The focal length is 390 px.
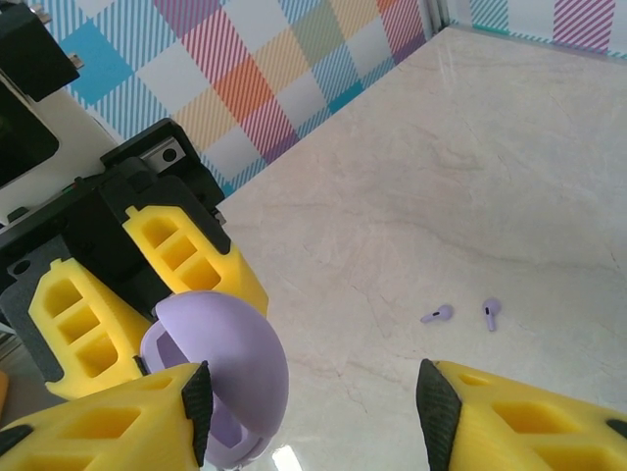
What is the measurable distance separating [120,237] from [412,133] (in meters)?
0.546

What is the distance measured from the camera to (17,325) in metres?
0.119

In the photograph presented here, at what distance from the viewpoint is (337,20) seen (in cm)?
71.3

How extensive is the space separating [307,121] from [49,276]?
0.727 meters

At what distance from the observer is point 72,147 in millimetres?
145

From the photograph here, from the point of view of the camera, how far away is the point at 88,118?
5.71 inches

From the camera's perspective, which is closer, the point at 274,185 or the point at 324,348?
the point at 324,348

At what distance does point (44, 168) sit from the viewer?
14.2 cm

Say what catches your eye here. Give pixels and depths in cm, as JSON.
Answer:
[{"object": "table", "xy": [470, 177], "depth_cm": 51.9}]

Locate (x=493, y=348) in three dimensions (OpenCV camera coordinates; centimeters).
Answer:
(18.5, 11.2, 38.4)

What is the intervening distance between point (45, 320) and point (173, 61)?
60.6cm

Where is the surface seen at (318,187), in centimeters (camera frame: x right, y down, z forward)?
(1.7, -8.1, 63.9)

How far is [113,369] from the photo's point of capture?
0.368 ft

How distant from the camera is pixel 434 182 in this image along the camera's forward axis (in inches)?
21.29

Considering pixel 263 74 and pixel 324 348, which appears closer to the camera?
pixel 324 348

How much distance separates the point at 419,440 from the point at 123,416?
0.364 meters

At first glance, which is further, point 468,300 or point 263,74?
point 263,74

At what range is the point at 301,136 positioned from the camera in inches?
32.06
